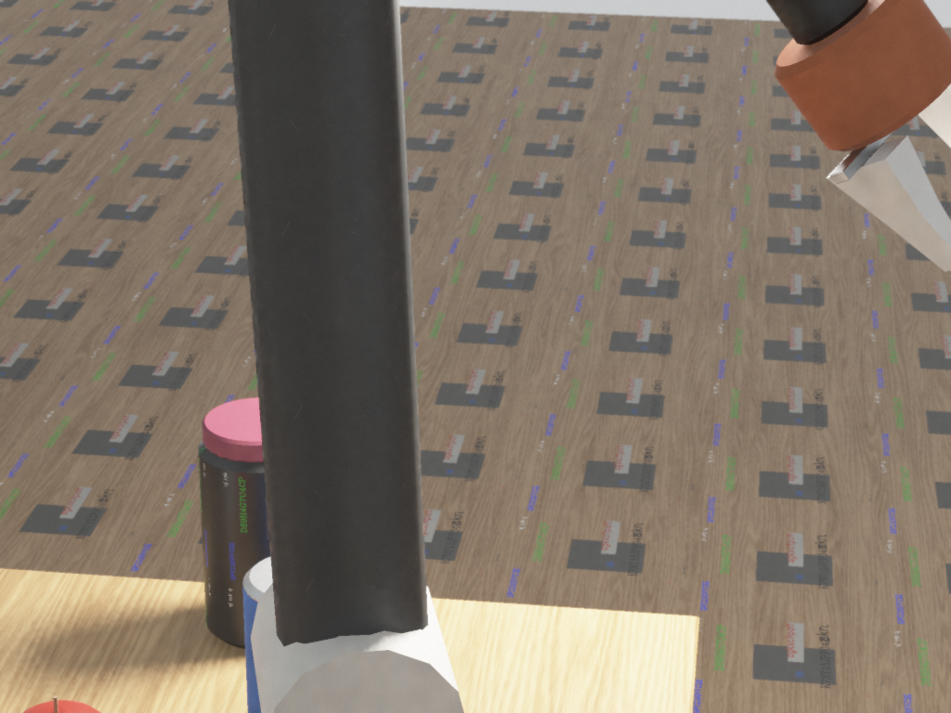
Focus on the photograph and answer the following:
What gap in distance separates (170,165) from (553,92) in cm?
96.7

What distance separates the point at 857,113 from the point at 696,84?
13.695 feet

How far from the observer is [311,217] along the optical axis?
3.528 feet

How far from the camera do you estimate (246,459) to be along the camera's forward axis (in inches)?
57.73

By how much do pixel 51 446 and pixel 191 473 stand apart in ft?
0.787

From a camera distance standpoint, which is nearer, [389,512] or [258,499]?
[389,512]

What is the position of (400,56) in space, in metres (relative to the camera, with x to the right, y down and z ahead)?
(-0.035, -0.142, 1.085)

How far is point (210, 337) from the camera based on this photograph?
3842 mm

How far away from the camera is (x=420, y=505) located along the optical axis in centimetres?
117.5

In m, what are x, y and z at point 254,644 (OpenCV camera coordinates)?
(-0.120, 0.157, 1.246)

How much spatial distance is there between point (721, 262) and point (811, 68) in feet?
10.106

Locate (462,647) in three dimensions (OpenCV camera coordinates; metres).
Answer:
(-0.009, 0.194, 1.530)

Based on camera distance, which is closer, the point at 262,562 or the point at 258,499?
the point at 262,562

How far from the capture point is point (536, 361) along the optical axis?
3756 millimetres

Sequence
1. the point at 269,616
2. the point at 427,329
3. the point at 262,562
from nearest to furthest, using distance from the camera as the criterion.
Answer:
the point at 269,616
the point at 262,562
the point at 427,329

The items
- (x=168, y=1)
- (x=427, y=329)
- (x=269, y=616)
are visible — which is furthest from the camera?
(x=168, y=1)

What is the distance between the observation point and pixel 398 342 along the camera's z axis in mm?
1121

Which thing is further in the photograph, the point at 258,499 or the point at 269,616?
the point at 258,499

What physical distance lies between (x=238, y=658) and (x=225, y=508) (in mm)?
107

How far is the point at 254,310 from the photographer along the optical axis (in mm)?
1124

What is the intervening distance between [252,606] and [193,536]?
1849 mm

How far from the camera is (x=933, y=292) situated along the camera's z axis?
405.3 centimetres

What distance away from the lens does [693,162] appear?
15.510ft
